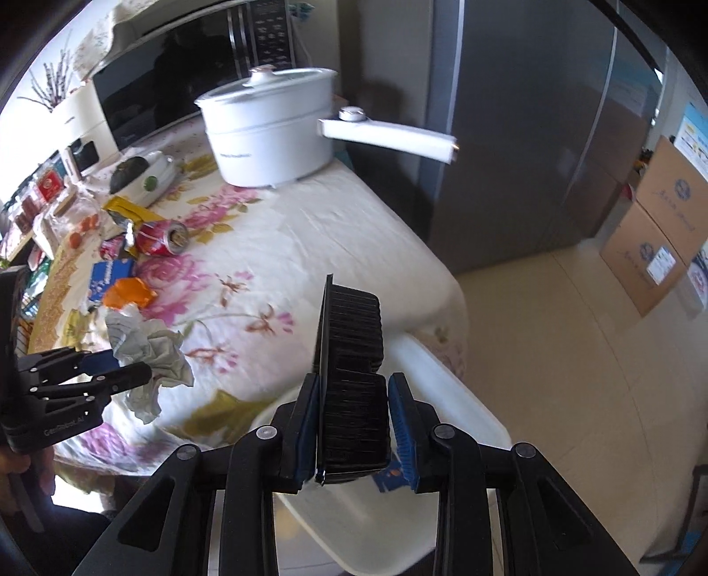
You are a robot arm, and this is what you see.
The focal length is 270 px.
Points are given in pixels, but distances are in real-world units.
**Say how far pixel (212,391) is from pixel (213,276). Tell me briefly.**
A string stretched from pixel (212,391) to pixel (213,276) would measure 14.8cm.

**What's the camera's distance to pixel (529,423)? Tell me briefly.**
Along the camera's viewing axis, pixel (529,423) is 47.2cm out.

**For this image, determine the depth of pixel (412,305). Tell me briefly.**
Pixel (412,305) sits 27.0cm from the camera.

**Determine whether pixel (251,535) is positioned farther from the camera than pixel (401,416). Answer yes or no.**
No

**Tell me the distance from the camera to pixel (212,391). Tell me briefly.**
The range from the camera to pixel (212,391) is 22.2cm.

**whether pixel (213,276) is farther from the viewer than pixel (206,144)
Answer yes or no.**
No

